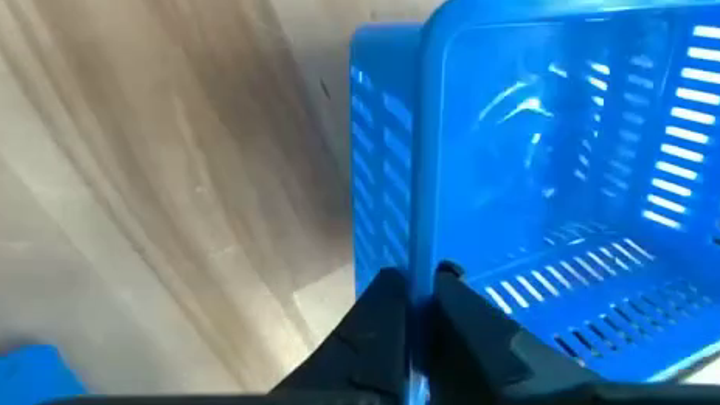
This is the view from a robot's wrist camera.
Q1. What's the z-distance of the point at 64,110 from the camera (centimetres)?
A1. About 12.1 centimetres

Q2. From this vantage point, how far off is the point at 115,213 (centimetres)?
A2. About 13.6 centimetres

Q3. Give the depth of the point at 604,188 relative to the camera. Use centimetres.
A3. About 19.6 centimetres

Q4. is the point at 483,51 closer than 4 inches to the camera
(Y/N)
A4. N

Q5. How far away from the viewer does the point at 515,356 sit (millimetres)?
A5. About 68 millimetres

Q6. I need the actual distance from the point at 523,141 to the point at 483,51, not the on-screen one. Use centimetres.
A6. About 3.8 centimetres

